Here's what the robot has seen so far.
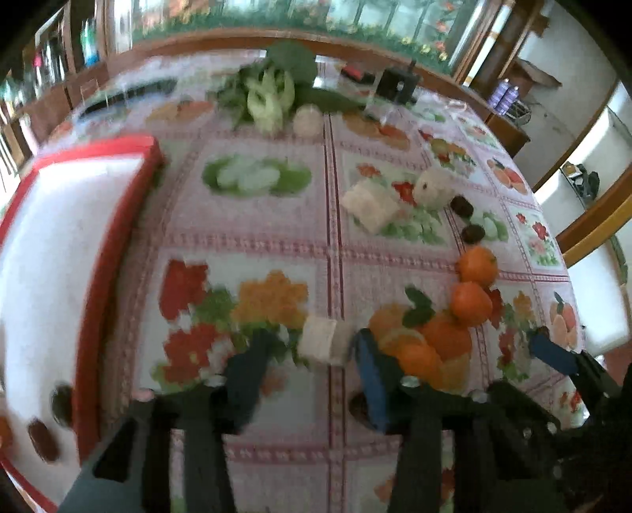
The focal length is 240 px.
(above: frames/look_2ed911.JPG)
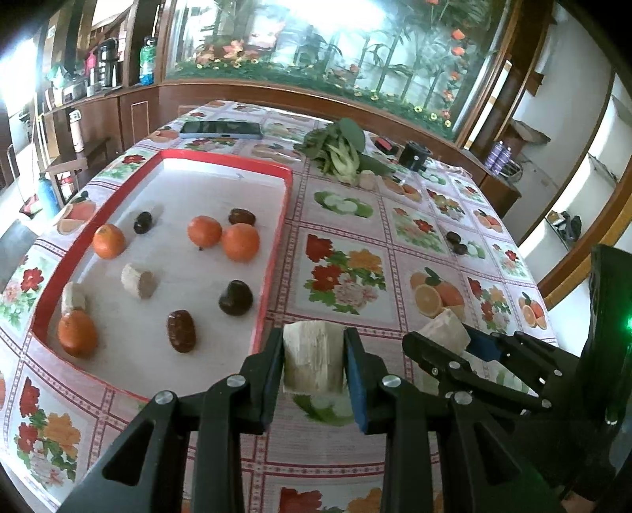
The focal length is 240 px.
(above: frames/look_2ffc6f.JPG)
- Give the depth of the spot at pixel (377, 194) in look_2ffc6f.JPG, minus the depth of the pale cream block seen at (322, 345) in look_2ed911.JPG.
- 26.5 cm.
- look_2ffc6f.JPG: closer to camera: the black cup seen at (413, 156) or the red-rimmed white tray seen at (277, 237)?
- The red-rimmed white tray.
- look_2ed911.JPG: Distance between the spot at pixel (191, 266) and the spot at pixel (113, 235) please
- Approximately 5.4 cm.
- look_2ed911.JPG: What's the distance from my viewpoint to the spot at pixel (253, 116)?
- Approximately 19.0 cm.
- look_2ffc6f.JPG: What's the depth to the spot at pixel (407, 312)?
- Approximately 23.9 cm.
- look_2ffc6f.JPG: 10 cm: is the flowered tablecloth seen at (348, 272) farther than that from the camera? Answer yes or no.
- Yes.
